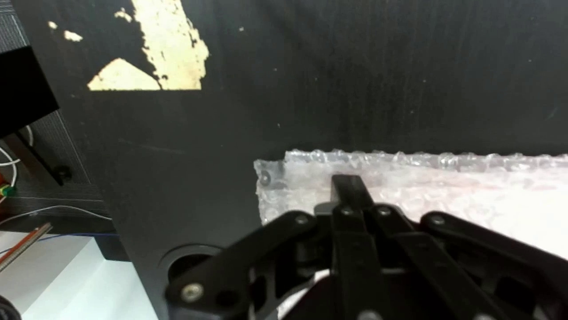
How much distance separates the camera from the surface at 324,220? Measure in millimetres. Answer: It's about 130 millimetres away.
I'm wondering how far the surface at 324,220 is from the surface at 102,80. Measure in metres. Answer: approx 0.136 metres
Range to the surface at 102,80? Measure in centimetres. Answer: 17.1 centimetres, roughly.
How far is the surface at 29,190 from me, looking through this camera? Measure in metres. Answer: 1.312 metres from the camera.
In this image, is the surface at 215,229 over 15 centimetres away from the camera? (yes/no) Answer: Yes
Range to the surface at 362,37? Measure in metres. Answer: Depth: 0.143 metres.
